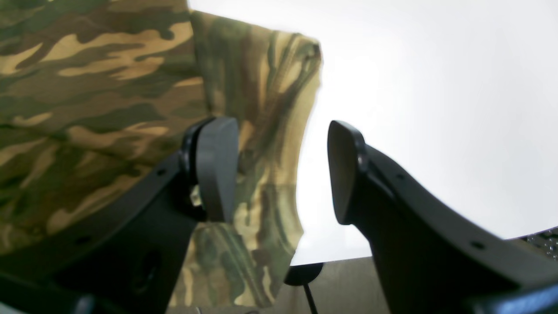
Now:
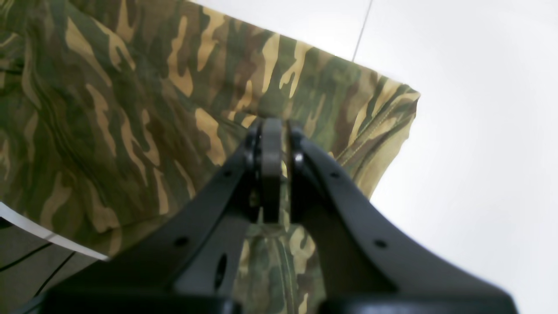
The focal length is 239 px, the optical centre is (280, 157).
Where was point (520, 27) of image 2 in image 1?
out of view
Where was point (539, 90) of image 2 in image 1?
out of view
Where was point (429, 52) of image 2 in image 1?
out of view
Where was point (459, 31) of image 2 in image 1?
out of view
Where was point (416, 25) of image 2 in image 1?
out of view
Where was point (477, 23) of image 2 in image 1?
out of view
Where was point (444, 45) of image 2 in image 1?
out of view
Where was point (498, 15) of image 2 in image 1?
out of view
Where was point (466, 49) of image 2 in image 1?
out of view
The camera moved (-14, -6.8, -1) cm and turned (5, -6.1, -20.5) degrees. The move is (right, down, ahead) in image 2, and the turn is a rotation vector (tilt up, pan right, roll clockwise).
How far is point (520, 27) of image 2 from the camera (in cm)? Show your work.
In image 1: out of view, so can't triangulate
Depth ≈ 20.4 cm
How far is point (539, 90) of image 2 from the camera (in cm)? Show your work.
In image 1: out of view, so can't triangulate
Depth ≈ 20.8 cm
